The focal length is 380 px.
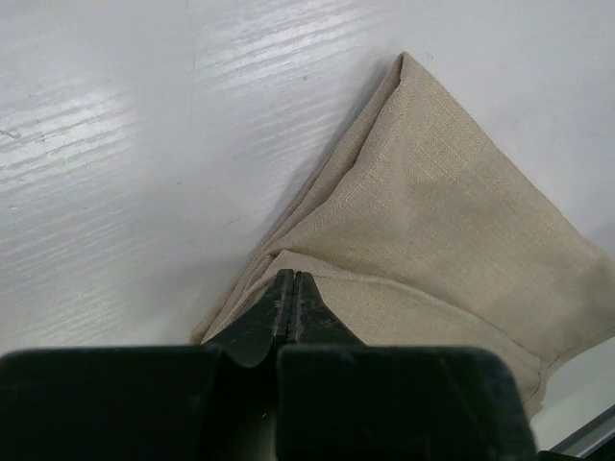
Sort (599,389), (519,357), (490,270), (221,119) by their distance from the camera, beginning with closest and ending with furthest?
(221,119), (490,270), (519,357), (599,389)

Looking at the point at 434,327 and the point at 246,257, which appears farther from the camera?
the point at 434,327

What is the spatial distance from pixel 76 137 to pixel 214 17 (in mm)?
68

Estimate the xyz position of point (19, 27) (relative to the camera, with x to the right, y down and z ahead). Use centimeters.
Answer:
(-9.4, -6.8, 12.1)

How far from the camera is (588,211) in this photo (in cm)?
24.7

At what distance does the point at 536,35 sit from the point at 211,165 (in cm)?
17.6

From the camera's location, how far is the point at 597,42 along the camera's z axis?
8.04 inches

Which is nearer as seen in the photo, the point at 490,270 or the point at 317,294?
the point at 317,294

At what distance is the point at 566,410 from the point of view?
32.2cm

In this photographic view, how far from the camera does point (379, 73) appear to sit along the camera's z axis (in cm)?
16.8

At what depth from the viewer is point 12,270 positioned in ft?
0.47

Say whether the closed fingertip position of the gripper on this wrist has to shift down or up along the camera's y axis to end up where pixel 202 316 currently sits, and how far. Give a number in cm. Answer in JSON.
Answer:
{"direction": "down", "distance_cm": 2.2}

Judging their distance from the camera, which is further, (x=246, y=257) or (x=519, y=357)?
(x=519, y=357)

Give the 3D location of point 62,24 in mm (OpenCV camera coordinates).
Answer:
(-83, -71, 125)

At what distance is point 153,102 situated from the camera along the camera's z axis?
141 millimetres

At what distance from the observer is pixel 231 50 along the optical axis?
0.14 meters

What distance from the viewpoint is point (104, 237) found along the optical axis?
0.15 meters

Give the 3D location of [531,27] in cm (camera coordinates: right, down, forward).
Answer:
(11.2, -10.5, 18.7)

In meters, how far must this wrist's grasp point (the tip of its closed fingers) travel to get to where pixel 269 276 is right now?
0.02

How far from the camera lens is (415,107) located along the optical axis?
0.543 feet

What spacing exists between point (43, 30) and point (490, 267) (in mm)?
235

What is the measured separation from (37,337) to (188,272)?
6.5 centimetres

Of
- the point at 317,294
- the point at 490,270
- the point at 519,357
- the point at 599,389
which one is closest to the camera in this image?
the point at 317,294

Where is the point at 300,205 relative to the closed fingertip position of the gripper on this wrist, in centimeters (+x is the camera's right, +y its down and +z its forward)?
(0.1, -3.0, 2.2)

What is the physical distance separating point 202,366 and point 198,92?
0.439 ft

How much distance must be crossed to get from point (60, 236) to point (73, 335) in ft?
0.15

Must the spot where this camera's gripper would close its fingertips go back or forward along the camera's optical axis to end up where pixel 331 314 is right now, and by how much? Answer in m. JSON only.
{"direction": "back", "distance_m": 0.053}
